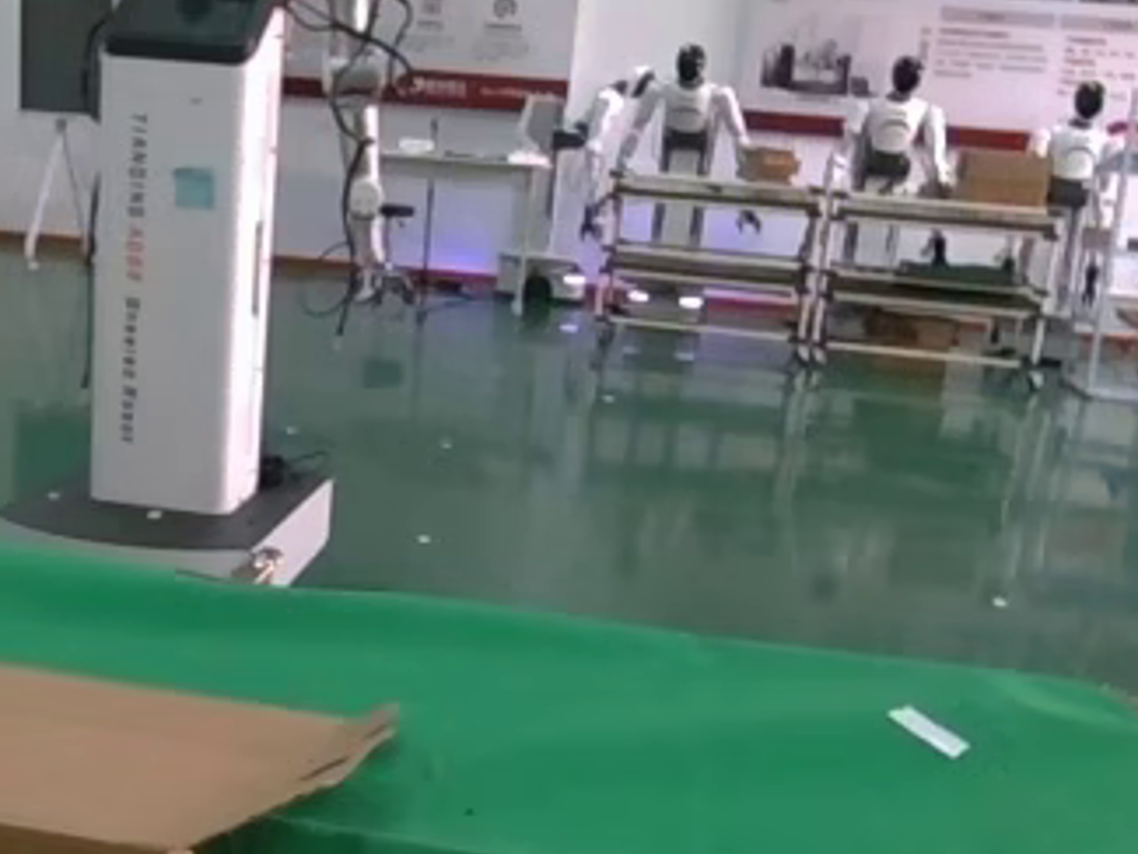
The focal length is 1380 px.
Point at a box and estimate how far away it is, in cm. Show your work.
Location: (996, 176)
Edge pixels: (962, 172), (1049, 184)
Size in the image = sqrt((1049 - 962)^2 + (184 - 172)^2) = 88 px
True size: about 33.8 cm
Depth = focal length * true size / size in the image = 1380 * 33.8 / 88 = 530.0 cm
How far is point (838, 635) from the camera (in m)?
2.928
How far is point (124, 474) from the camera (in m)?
2.632
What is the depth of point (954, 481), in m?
4.155
